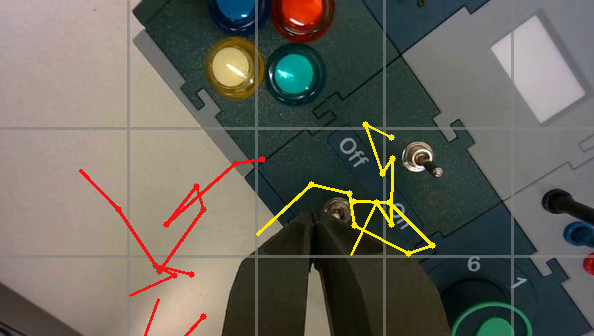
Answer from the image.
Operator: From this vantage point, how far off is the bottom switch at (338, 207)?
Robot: about 175 mm
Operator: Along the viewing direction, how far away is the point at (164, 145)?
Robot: about 271 mm
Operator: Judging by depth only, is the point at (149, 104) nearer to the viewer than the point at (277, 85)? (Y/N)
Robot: N
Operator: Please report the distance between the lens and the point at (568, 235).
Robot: about 166 mm
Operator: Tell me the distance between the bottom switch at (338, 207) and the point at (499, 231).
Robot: about 94 mm
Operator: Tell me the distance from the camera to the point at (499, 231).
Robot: about 172 mm
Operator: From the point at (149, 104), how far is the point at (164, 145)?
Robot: about 38 mm
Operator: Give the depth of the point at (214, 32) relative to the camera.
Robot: about 163 mm
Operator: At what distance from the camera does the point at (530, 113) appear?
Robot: about 157 mm
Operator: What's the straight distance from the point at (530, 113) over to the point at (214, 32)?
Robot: about 176 mm
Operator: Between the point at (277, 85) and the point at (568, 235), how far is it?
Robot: about 183 mm
